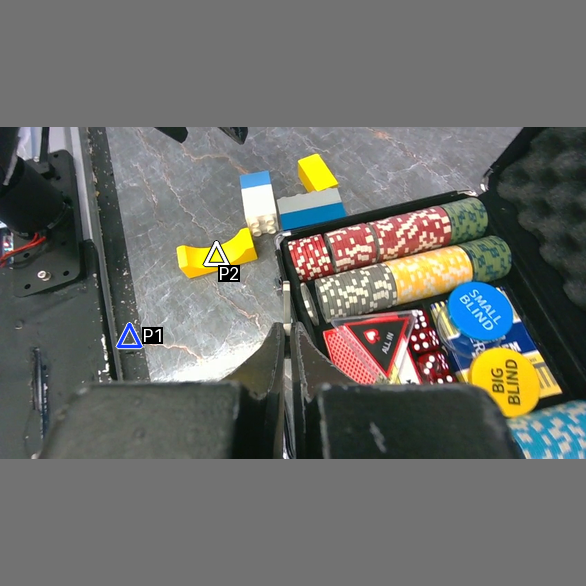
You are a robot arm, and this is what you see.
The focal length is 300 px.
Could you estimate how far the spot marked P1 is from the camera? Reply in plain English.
11.6 inches from the camera.
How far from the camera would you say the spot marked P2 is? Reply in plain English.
The camera is 12.3 inches from the spot marked P2.
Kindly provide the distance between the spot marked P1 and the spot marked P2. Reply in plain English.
roughly 4.7 inches
